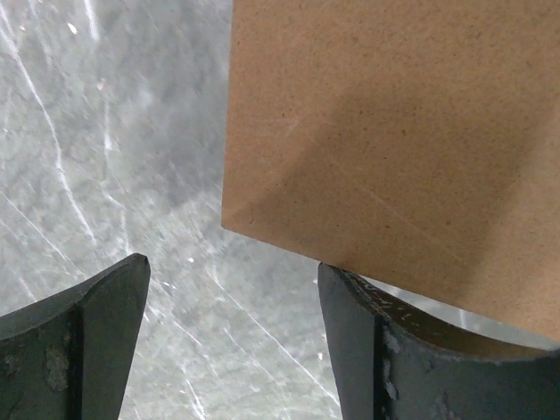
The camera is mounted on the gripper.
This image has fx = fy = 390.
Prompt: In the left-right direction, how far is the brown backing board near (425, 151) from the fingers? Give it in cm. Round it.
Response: right 5

